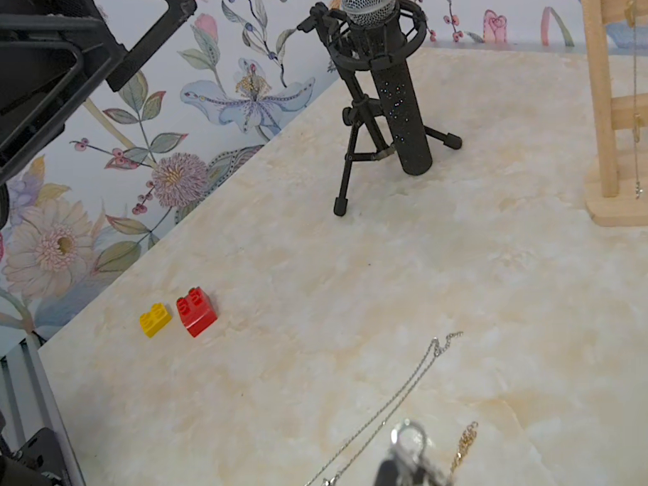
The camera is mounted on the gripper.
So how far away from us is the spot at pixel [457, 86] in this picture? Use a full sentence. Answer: Along the camera's viewing axis, the spot at pixel [457, 86] is 65.7 cm out.
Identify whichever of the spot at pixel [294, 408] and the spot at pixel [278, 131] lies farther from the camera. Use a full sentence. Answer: Of the spot at pixel [294, 408] and the spot at pixel [278, 131], the camera is farther from the spot at pixel [278, 131].
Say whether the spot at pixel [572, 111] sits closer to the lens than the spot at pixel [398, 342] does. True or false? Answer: False.
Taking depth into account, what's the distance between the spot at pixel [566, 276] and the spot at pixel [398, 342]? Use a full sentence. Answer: The 3D distance between the spot at pixel [566, 276] and the spot at pixel [398, 342] comes to 15.8 cm.
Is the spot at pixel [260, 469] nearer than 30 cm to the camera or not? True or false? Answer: False.
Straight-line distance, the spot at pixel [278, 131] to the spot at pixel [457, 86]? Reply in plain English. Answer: Straight-line distance, the spot at pixel [278, 131] to the spot at pixel [457, 86]: 35.7 cm.
